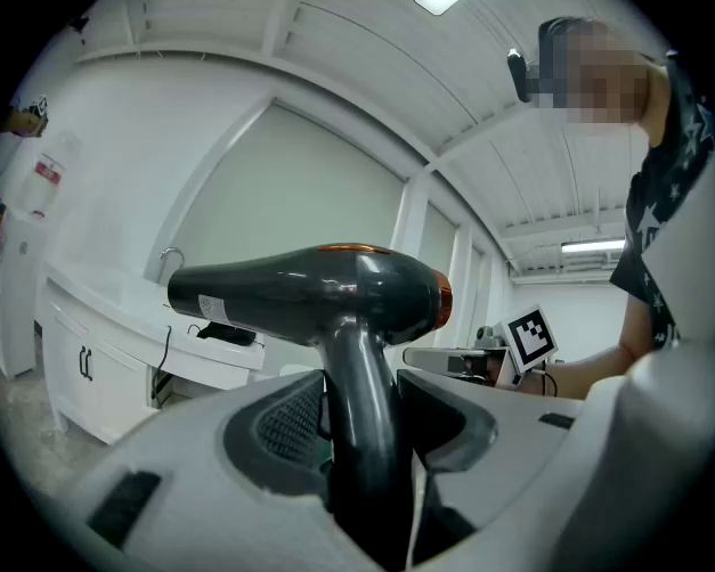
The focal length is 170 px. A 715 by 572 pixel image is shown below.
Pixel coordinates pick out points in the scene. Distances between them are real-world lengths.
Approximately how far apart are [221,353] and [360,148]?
171.2 centimetres

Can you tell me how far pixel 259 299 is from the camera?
0.371ft

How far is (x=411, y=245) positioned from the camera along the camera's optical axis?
4.267 ft

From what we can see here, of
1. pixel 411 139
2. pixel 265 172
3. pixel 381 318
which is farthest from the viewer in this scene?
pixel 411 139

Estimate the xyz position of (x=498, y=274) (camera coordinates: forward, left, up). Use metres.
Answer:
(2.110, -2.077, 0.181)

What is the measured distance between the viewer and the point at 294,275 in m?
0.112

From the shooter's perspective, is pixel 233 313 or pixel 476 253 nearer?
pixel 233 313

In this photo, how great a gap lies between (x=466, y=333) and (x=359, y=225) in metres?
1.850

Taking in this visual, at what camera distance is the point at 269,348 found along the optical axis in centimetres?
97.9

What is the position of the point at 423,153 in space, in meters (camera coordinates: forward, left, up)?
(1.244, -0.579, 1.176)

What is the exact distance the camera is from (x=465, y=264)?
165.1 cm

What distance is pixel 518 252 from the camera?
198.6 cm

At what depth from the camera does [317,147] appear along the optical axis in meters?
1.116

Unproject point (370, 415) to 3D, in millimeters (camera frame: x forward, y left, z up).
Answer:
(81, -7, -71)

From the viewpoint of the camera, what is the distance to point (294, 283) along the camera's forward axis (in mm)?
111

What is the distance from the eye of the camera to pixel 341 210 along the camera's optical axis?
121.2 cm

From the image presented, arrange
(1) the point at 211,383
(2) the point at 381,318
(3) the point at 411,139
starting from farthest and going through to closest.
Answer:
1. (3) the point at 411,139
2. (1) the point at 211,383
3. (2) the point at 381,318

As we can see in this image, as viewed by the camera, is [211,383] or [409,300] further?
[211,383]

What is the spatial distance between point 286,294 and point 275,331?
31 mm

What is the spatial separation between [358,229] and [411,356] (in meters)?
1.194

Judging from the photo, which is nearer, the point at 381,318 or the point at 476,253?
the point at 381,318

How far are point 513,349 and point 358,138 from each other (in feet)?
5.595

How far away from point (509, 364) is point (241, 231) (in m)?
1.201
